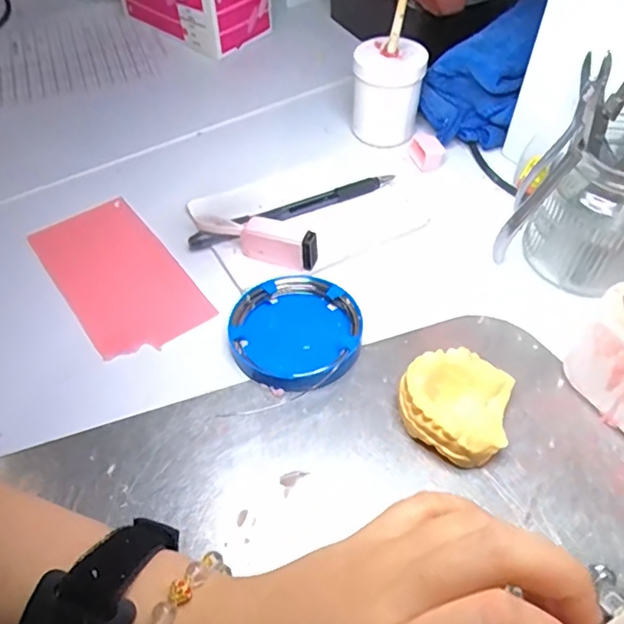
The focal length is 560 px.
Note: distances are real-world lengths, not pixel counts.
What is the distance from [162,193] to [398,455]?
0.336 meters

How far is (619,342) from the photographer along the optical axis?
28.2 centimetres

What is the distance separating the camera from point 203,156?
0.513m

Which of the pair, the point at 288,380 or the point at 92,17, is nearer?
the point at 288,380

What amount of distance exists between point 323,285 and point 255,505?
0.143 metres

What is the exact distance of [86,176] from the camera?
1.525ft

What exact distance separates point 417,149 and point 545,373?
21.4 cm

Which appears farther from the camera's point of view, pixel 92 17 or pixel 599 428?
pixel 92 17

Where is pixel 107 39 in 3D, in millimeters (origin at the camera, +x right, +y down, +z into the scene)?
(-222, -296, 617)

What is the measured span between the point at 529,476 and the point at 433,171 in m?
0.258

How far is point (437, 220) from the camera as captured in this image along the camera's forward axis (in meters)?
0.416

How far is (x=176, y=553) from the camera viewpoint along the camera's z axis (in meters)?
0.221

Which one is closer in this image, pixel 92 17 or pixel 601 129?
pixel 601 129

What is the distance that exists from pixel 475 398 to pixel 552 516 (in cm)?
6.7

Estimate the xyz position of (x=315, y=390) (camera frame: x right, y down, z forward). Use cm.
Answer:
(0.2, 4.5, 31.9)

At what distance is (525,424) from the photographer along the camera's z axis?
0.305m

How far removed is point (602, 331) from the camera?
287 mm

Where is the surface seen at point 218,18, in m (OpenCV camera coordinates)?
(-0.091, -0.285, 0.554)

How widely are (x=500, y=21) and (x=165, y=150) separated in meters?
0.303

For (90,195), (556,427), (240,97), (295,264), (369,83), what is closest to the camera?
(556,427)

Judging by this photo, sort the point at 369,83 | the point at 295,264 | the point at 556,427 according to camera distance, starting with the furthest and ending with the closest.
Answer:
the point at 369,83
the point at 295,264
the point at 556,427

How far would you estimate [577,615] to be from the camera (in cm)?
15.8

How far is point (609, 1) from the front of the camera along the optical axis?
0.381 metres
